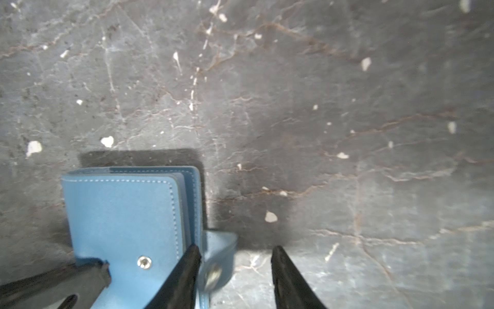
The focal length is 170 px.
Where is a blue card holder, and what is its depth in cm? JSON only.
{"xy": [134, 209], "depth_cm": 9.8}
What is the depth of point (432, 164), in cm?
10.0
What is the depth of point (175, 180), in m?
0.09
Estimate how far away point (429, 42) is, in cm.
8.9
